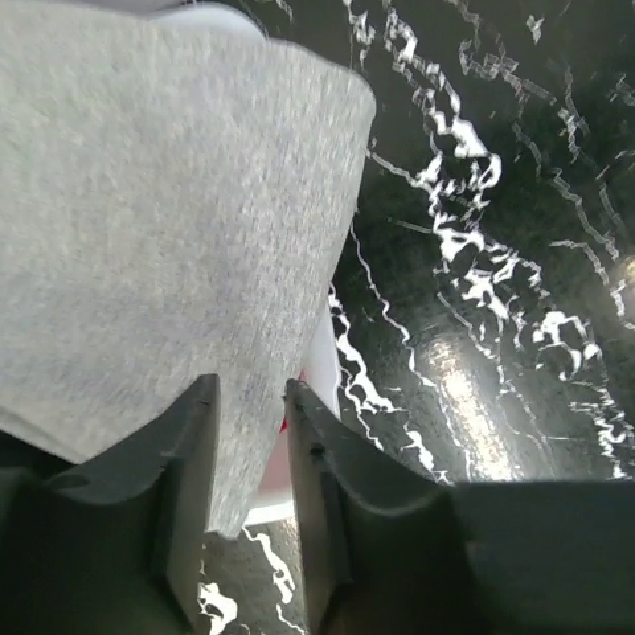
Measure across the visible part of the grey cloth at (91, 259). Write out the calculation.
True span ≈ 20.4 cm
Edges: (31, 442), (169, 27)
Apparent span = √((169 - 31)² + (442 - 27)²) = 437 px
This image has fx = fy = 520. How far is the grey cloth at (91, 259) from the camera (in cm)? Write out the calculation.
Distance = focal length × true span / apparent span = 520 × 20.4 / 437 = 24.3 cm
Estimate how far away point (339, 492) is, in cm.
7.0
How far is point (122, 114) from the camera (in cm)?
24.4
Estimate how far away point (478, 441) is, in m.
0.345
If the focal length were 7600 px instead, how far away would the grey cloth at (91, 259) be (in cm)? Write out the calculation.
Distance = focal length × true span / apparent span = 7600 × 20.4 / 437 = 354.8 cm
